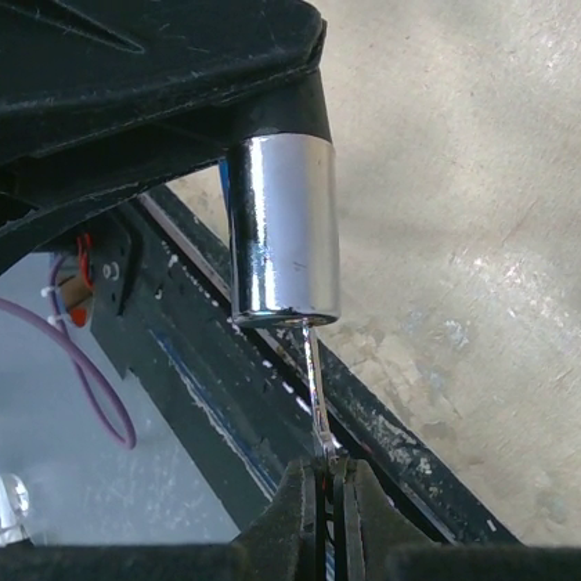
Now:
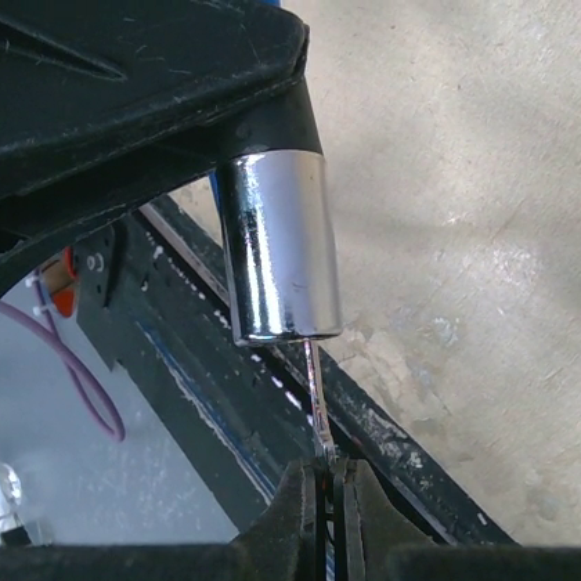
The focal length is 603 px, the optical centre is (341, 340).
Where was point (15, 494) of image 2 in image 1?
[23, 506]
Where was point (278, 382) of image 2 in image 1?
[289, 388]
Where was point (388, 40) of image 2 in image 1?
[402, 50]
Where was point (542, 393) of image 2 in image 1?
[553, 394]
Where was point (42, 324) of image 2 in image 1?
[56, 329]
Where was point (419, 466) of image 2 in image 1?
[429, 472]
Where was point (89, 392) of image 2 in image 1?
[100, 401]
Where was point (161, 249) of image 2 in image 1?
[176, 258]
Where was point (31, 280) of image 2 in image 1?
[46, 288]
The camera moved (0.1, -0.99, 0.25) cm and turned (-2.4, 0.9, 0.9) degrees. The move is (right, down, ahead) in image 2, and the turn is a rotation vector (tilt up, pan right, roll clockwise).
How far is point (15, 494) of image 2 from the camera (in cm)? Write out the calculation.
Same point in image 1: (23, 506)
Lens distortion: small
Corrected for the turn = (23, 506) rotated by (2.4, -0.9, -0.9) degrees = (17, 485)
Disparity in y = 485 - 494 = -9 px, too small to triangulate
Depth by eye ≈ 73.1 cm
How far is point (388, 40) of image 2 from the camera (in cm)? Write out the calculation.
Same point in image 1: (402, 50)
Lens distortion: small
Corrected for the turn = (402, 50) rotated by (2.4, -0.9, -0.9) degrees = (389, 18)
Disparity in y = 18 - 40 = -22 px
Pixels from centre = 18 - 340 = -322 px
Depth = (focal length * move down - pixels from centre * move ahead) / disparity = (603 * (-0.99) - (-322) * 0.25) / (-22) = (-596.97 - (-80.5)) / (-22) = -516.47 / (-22) = 23.5 cm
